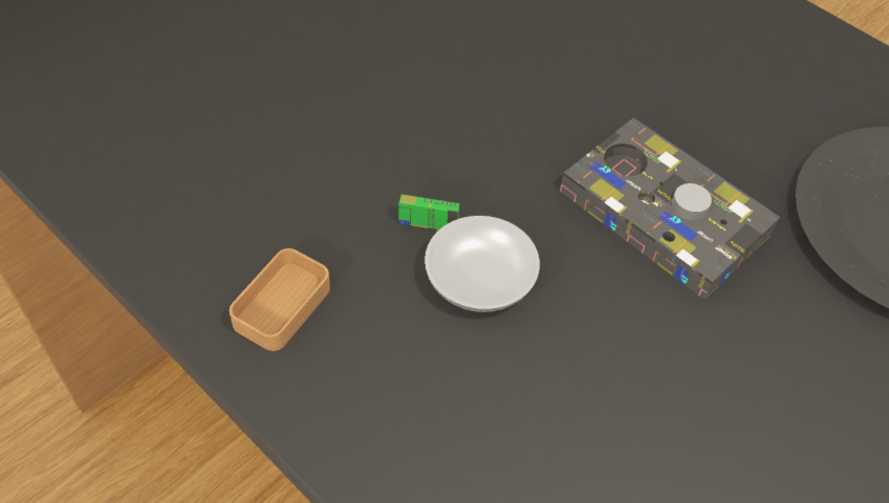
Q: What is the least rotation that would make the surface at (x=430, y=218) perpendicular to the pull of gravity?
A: ~90 degrees
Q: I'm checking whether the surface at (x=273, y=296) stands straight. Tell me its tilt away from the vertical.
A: ~90 degrees
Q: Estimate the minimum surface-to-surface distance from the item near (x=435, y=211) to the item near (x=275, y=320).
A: ~9.2 centimeters
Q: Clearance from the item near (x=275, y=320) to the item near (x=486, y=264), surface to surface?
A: ~8.5 centimeters
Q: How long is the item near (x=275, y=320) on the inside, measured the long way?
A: ~8.1 centimeters
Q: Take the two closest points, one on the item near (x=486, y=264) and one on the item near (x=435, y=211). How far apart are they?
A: ~0.4 centimeters
